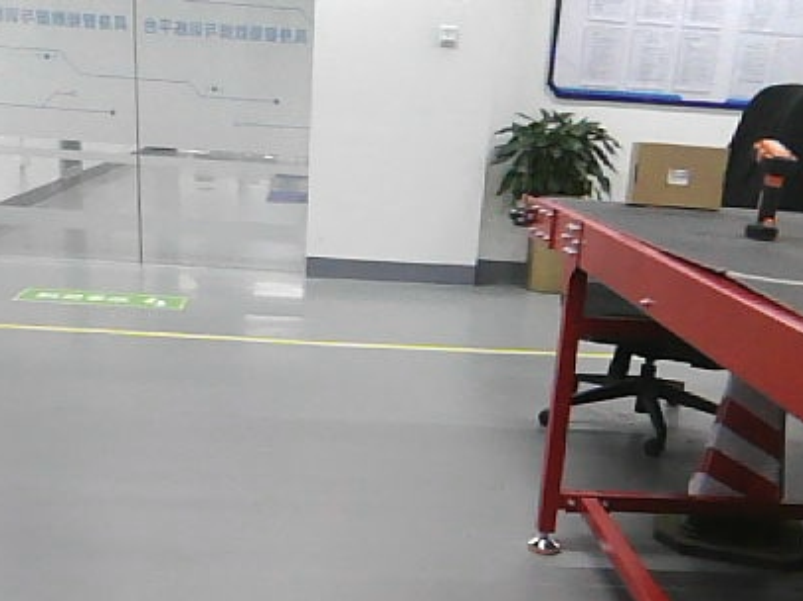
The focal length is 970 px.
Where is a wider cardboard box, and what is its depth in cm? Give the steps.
Position in the image: (673, 176)
Edges: (631, 172), (722, 179)
Size in pixels = √((722 - 631)² + (179 - 172)²) = 91 px
Real size ≈ 21.4 cm
Distance = focal length × real size / size in pixels = 970 × 21.4 / 91 = 228.1 cm
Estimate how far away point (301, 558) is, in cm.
215.5
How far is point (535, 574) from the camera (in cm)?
215.4
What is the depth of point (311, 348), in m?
3.887
